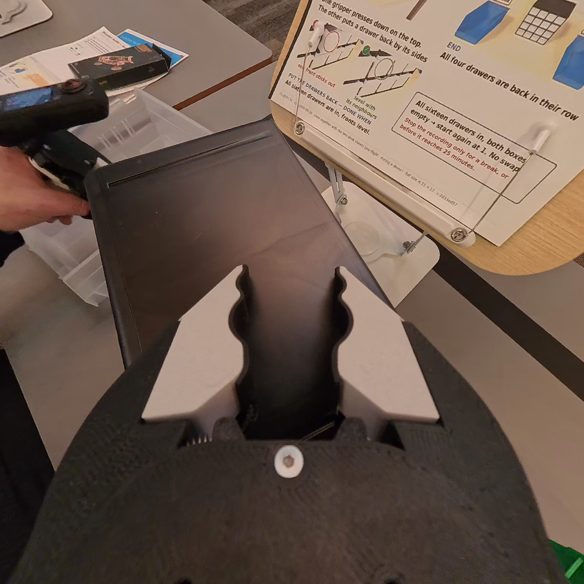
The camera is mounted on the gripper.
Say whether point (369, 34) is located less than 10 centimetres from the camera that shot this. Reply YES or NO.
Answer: NO
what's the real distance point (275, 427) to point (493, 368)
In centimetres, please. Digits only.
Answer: 35.9
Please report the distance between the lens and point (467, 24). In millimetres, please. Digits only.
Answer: 192
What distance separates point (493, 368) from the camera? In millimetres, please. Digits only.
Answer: 339
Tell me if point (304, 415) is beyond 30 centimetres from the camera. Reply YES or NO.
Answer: NO
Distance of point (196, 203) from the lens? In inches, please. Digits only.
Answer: 7.0
